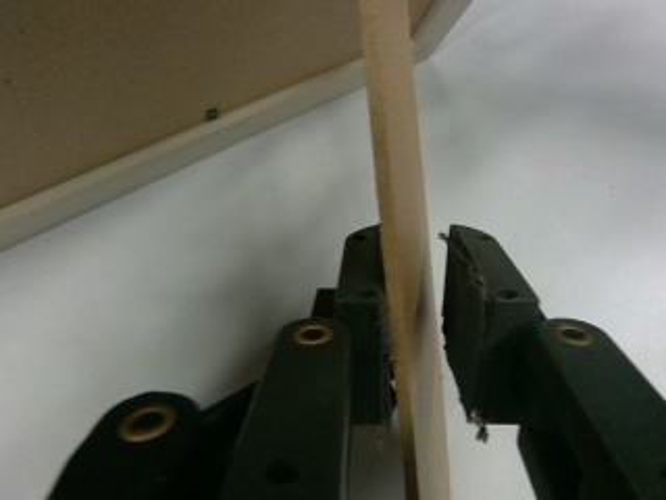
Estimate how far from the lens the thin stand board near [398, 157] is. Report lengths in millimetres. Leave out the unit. 78
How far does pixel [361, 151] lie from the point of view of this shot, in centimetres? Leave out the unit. 20.1
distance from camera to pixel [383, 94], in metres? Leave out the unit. 0.071
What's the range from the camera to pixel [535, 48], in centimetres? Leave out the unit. 24.2
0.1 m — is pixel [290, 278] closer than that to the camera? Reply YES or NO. NO
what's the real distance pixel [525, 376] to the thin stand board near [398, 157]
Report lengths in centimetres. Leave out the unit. 4.3
